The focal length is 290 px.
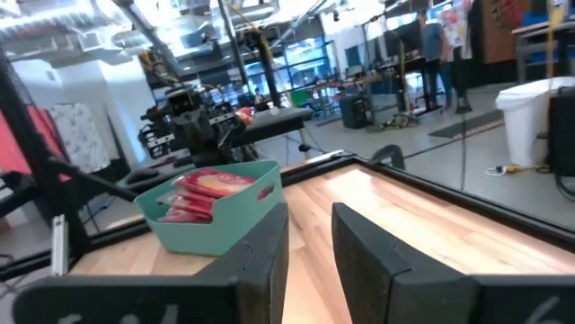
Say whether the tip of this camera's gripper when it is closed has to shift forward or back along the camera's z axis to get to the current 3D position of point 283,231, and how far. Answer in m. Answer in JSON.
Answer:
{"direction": "back", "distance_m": 0.028}

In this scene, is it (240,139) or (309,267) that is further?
(240,139)

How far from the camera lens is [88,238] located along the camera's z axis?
0.69 m

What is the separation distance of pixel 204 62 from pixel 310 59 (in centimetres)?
186.8

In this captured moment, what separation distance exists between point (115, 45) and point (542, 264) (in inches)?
212.24

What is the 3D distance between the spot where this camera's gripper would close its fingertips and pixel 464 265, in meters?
0.33

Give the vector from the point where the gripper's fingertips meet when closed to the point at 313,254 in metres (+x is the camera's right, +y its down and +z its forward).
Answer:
(0.033, 0.120, 0.341)

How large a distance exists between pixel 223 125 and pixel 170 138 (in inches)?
4.33

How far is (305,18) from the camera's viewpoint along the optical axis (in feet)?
16.86

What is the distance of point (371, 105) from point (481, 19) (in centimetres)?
219.9

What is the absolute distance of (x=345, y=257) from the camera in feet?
0.29

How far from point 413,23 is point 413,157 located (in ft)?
7.65

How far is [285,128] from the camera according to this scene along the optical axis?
1.08 metres

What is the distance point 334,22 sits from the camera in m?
5.12

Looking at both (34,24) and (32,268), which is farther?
(34,24)

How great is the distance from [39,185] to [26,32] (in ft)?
14.97

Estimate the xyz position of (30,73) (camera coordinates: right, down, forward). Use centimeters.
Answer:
(-363.5, -130.4, 411.3)

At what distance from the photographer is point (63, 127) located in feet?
13.21

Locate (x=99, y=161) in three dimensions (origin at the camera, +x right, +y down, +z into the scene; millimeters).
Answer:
(-2905, -48, 4506)

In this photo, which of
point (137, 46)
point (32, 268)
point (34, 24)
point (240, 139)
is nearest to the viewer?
point (32, 268)

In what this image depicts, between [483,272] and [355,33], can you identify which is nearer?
[483,272]

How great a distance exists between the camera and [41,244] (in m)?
3.18

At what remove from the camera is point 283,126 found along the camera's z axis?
108.0cm

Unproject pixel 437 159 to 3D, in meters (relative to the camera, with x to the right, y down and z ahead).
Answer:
(1.492, -0.047, 2.819)

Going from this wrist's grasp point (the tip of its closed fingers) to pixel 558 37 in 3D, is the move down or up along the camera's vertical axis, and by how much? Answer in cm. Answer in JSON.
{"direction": "up", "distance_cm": 107.3}

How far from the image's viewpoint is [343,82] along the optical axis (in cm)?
510.1

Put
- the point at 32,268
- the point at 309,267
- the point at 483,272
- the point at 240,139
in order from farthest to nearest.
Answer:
the point at 240,139 → the point at 32,268 → the point at 309,267 → the point at 483,272
